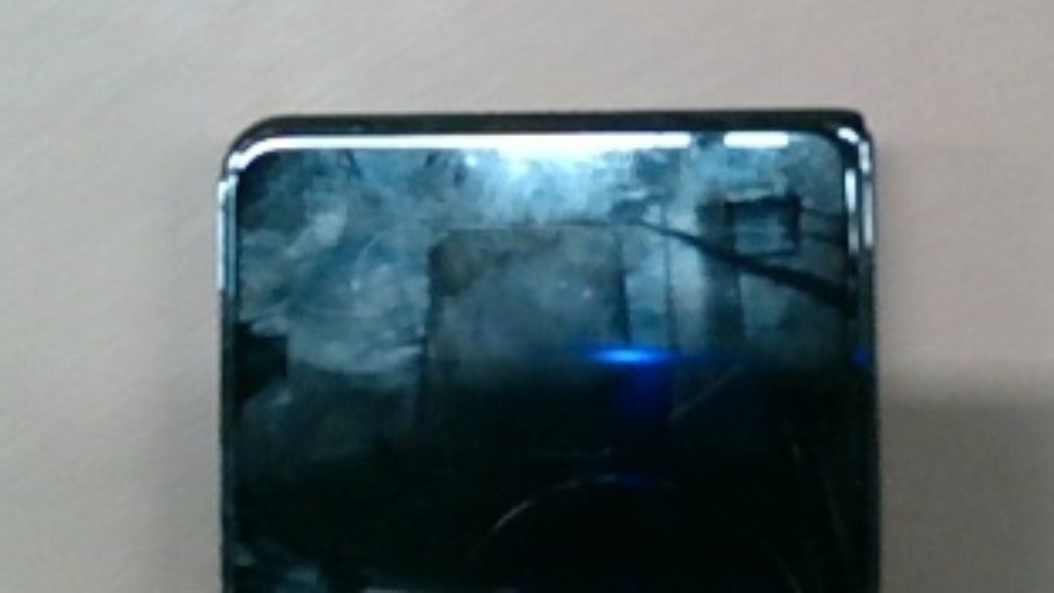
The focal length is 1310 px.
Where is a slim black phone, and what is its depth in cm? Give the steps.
Position in the image: (553, 439)
Edge pixels: (222, 573), (875, 569)
Span in the image = sqrt((875 - 222)**2 + (573 - 569)**2) = 653 px
Real span ~ 7.1 cm
Depth = focal length * real span / span in the image = 1310 * 7.1 / 653 = 14.2 cm
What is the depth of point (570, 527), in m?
0.14
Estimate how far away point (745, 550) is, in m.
0.14
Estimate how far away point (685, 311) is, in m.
0.14
